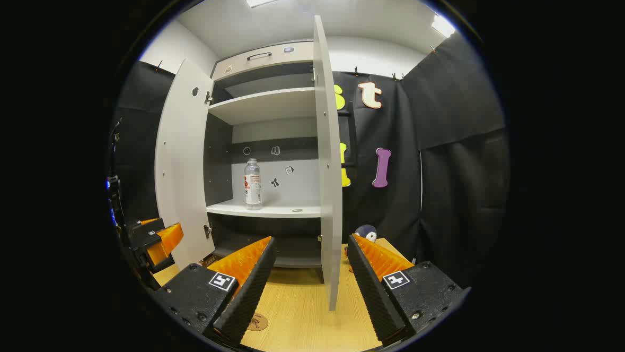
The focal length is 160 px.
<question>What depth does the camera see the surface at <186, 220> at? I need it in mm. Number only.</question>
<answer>402</answer>
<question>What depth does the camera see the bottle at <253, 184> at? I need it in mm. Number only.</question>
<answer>574</answer>
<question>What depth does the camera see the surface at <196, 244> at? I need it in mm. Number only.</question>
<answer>424</answer>
